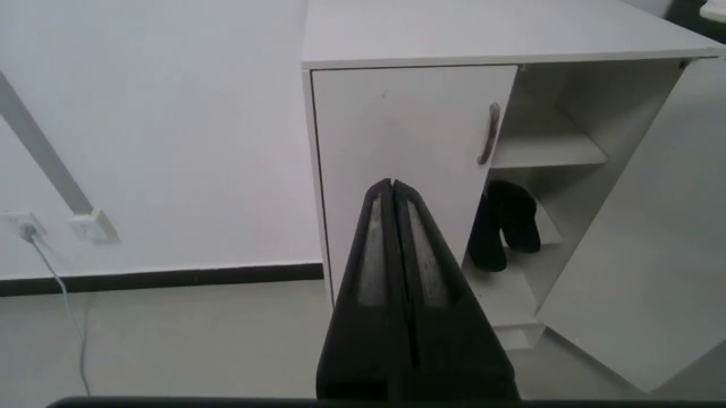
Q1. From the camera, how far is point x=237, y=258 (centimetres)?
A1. 97.3 cm

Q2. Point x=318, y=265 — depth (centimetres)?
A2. 100.6 cm

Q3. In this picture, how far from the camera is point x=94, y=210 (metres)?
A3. 0.819 m

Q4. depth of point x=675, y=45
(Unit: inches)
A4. 15.9 in

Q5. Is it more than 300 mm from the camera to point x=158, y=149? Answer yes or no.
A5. Yes

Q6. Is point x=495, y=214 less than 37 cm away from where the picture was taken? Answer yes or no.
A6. No

